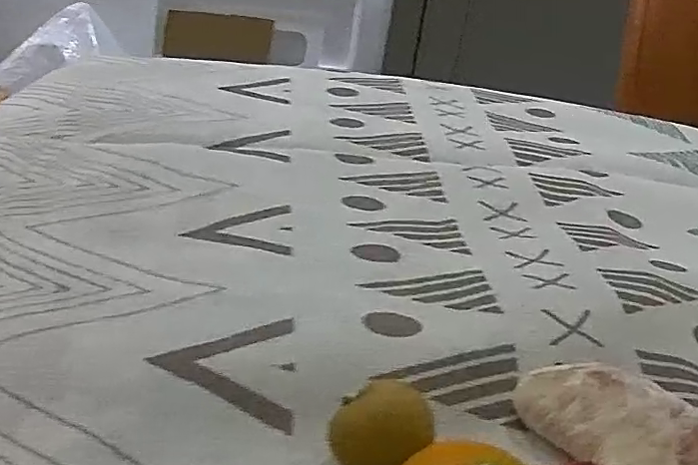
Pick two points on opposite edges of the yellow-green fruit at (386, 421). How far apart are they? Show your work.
True size ≈ 2.8 cm
Edge pixels: (339, 461), (421, 393)
Size in pixels = √((421 − 339)² + (461 − 393)²) = 107 px
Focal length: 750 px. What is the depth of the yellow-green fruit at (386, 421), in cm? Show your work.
Distance = focal length × true size ÷ size in pixels = 750 × 2.8 ÷ 107 = 19.6 cm
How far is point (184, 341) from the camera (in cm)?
21.6
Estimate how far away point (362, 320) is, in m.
0.238
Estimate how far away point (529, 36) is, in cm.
162.3
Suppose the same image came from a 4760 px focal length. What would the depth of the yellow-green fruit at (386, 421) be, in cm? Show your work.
Distance = focal length × true size ÷ size in pixels = 4760 × 2.8 ÷ 107 = 124.6 cm
